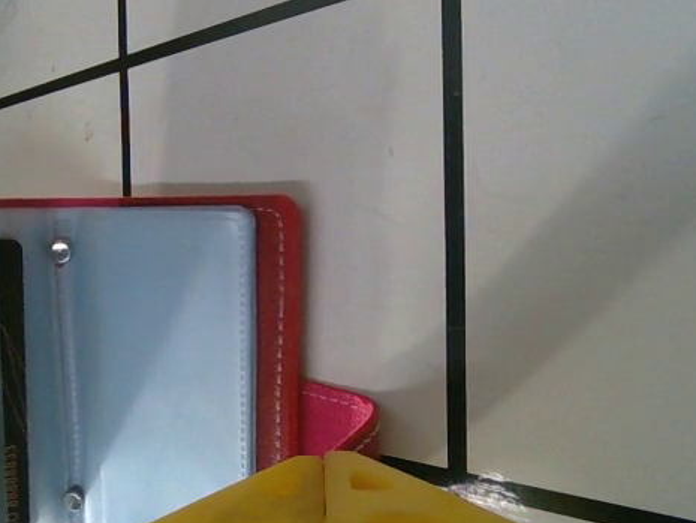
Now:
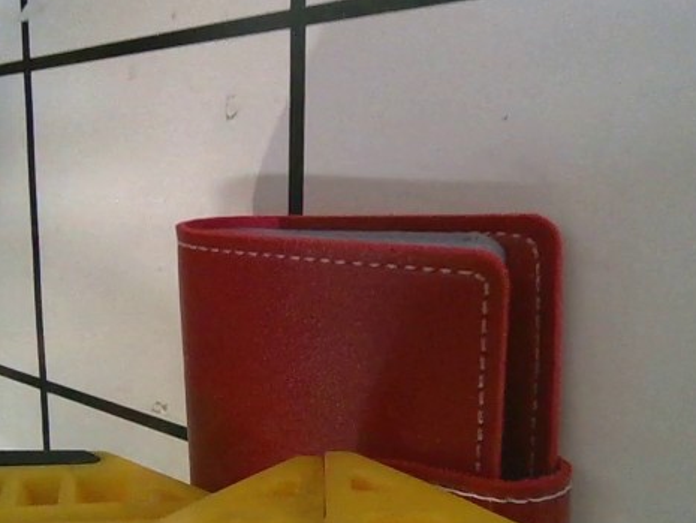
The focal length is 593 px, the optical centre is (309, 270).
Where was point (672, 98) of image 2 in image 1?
[321, 95]
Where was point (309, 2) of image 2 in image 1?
[129, 51]
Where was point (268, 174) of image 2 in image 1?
[111, 180]
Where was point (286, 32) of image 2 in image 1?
[117, 74]
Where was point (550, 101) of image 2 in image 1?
[260, 105]
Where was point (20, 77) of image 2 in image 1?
out of view
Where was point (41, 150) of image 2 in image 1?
out of view
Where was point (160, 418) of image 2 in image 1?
hidden
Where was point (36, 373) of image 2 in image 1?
out of view
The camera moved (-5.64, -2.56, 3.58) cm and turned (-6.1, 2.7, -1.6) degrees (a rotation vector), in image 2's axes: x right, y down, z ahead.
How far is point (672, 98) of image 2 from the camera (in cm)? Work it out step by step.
Same point in image 1: (321, 95)
Lens distortion: small
Without the rotation = (321, 95) rotated by (6.1, -2.7, 1.6) degrees = (299, 24)
Disparity in x = 299 - 672 = -373 px
Pixels from centre = 299 - 309 = -10 px
Depth = (focal length * move right - pixels from centre * move ahead) / disparity = (593 * (-5.64) - (-10) * 3.58) / (-373) = (-3344.52 - (-35.8)) / (-373) = -3308.72 / (-373) = 8.9 cm
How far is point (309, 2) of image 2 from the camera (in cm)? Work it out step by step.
Same point in image 1: (129, 51)
Lens distortion: small
Without the rotation = (129, 51) rotated by (6.1, -2.7, 1.6) degrees = (96, -34)
Disparity in x = 96 - 309 = -213 px
Pixels from centre = 96 - 309 = -213 px
Depth = (focal length * move right - pixels from centre * move ahead) / disparity = (593 * (-5.64) - (-213) * 3.58) / (-213) = (-3344.52 - (-762.54)) / (-213) = -2581.98 / (-213) = 12.1 cm
